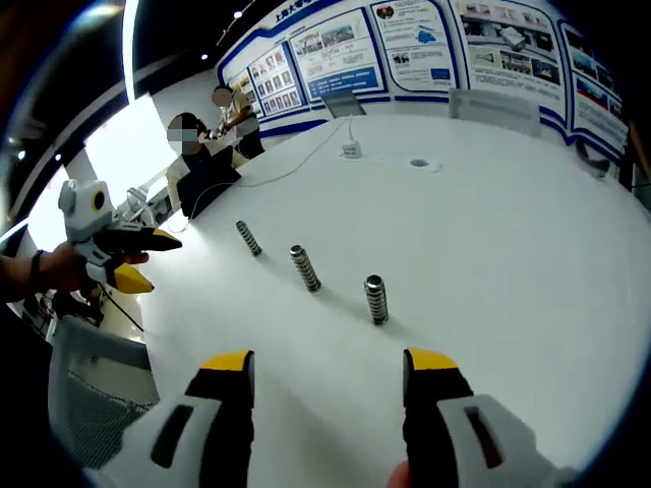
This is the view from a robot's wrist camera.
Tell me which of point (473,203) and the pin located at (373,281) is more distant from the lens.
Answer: Point (473,203)
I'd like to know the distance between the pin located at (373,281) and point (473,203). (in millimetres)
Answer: Around 237 millimeters
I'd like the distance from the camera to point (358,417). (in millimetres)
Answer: Around 127 millimeters
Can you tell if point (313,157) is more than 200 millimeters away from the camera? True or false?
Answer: True
